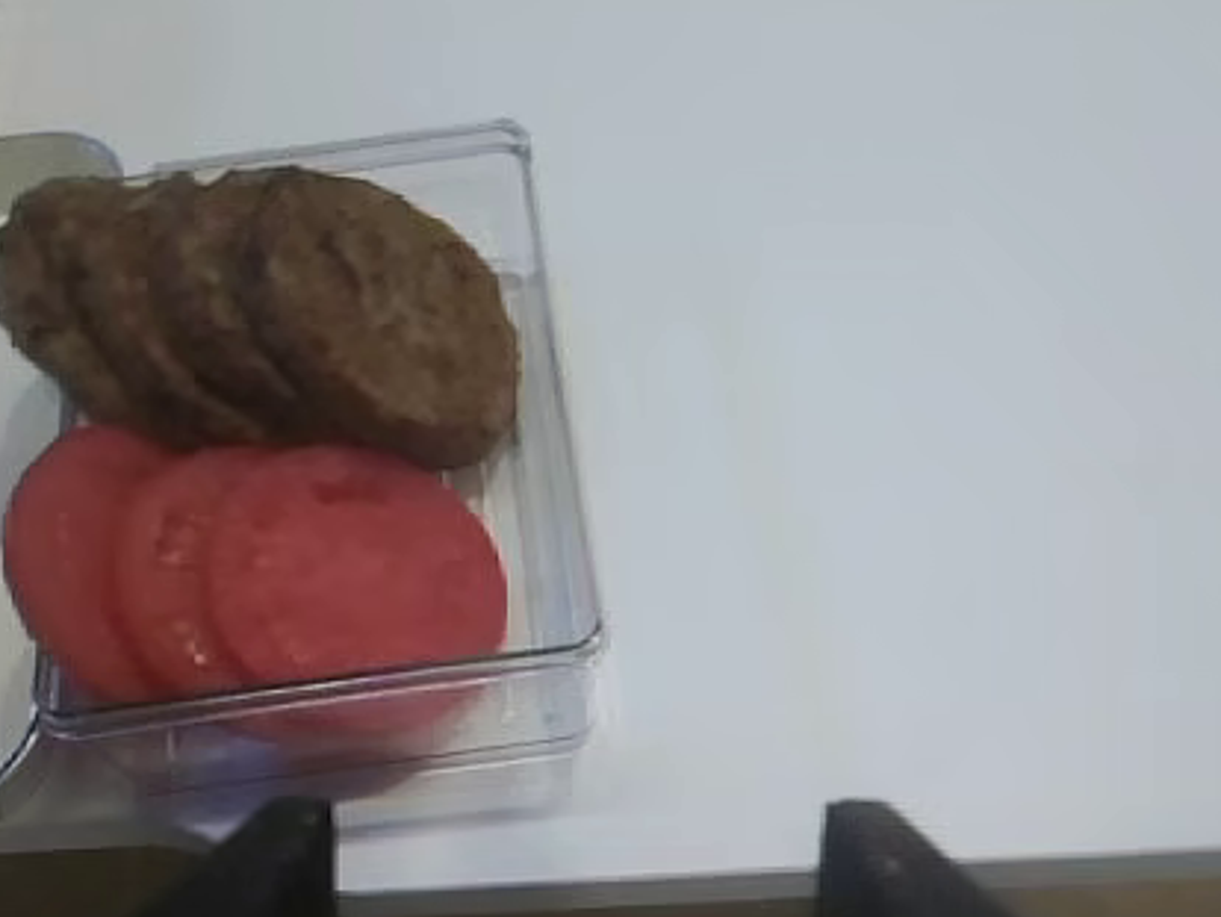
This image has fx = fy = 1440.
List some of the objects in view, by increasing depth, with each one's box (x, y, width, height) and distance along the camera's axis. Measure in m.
1. red tomato slice: [3, 425, 165, 277], 0.342 m
2. red tomato slice: [115, 448, 150, 248], 0.356 m
3. red tomato slice: [206, 445, 301, 289], 0.367 m
4. clear plastic tray: [35, 124, 567, 690], 0.379 m
5. brown burger patty: [56, 183, 212, 262], 0.381 m
6. brown burger patty: [147, 171, 154, 259], 0.387 m
7. brown burger patty: [242, 168, 277, 301], 0.400 m

